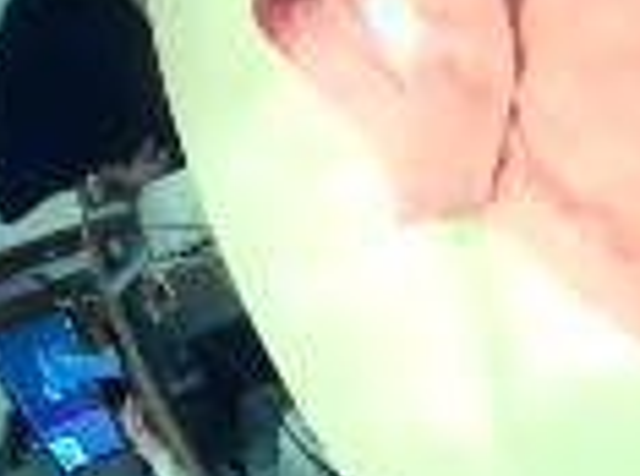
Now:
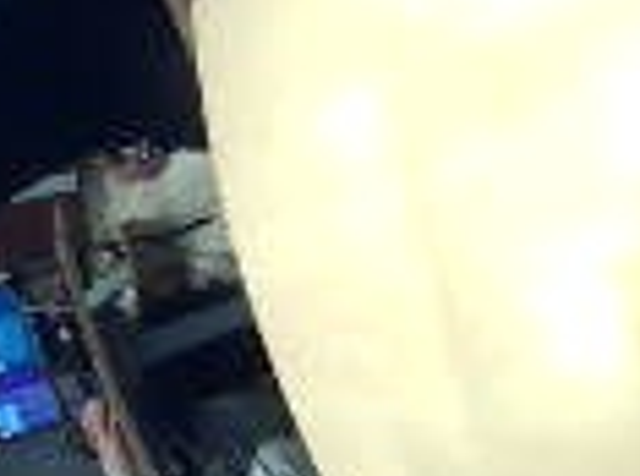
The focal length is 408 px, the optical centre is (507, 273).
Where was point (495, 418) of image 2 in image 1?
[291, 95]
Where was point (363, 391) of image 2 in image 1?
[234, 157]
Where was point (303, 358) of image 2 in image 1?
[207, 167]
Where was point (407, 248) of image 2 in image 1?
[236, 8]
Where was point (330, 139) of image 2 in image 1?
out of view
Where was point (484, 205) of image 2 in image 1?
out of view
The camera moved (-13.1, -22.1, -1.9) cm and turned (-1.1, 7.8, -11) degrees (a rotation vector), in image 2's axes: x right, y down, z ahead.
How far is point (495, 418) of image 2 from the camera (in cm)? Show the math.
Match in image 1: (291, 95)
Lens distortion: too large to triangulate
Depth by eye ≈ 22.0 cm
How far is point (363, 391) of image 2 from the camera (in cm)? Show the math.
Match in image 1: (234, 157)
Lens distortion: too large to triangulate
Depth by eye ≈ 26.6 cm
